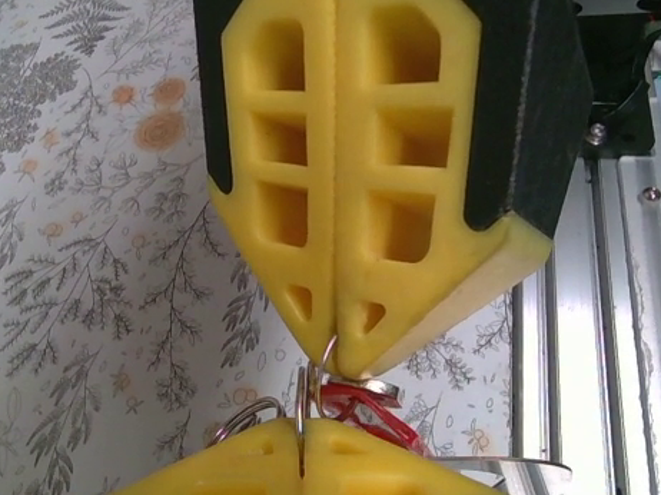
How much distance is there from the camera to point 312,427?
8.6 centimetres

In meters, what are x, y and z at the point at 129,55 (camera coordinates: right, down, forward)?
(-0.172, -0.164, 0.461)

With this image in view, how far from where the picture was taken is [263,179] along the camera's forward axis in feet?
0.29

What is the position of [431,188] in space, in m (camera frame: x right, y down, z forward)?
(0.013, -0.008, 0.074)

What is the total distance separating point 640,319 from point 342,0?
0.993 feet

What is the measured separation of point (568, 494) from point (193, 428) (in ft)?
0.64

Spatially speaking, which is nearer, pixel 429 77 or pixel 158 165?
pixel 429 77

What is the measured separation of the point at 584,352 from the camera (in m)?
0.31

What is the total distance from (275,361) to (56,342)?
0.14 m

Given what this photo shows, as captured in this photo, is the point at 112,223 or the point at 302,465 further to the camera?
the point at 112,223

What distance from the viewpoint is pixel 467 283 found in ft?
0.26

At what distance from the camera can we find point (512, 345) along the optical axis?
0.32 m

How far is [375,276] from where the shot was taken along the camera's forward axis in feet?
0.27

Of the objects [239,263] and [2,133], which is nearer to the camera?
[239,263]

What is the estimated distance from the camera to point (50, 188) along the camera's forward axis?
0.40 metres

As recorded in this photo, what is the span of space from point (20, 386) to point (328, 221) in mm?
320

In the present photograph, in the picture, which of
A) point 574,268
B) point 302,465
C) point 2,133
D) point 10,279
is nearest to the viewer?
point 302,465

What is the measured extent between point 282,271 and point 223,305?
0.850 ft

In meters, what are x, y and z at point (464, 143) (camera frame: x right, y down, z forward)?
(0.016, -0.013, 0.070)

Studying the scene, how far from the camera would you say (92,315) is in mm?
345

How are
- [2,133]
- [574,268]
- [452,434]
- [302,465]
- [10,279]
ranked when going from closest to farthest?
[302,465] < [452,434] < [574,268] < [10,279] < [2,133]

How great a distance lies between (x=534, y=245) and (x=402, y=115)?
0.03m

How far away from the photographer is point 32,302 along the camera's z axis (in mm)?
353
